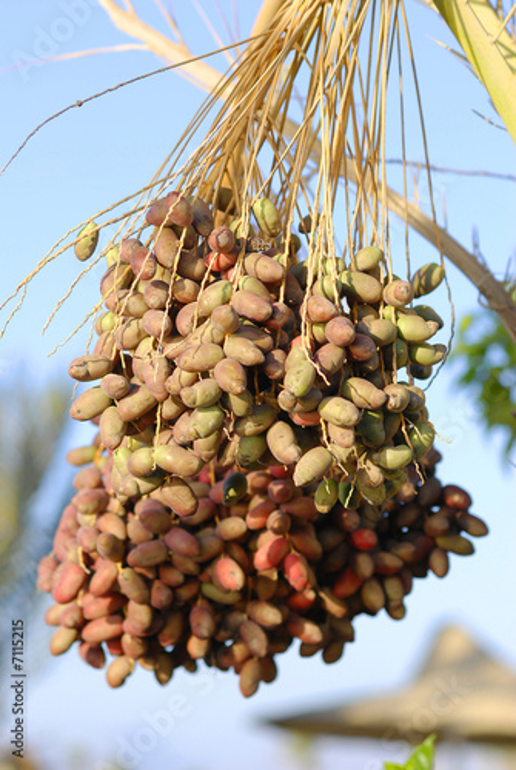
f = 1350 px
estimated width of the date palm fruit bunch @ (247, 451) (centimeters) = 36.0
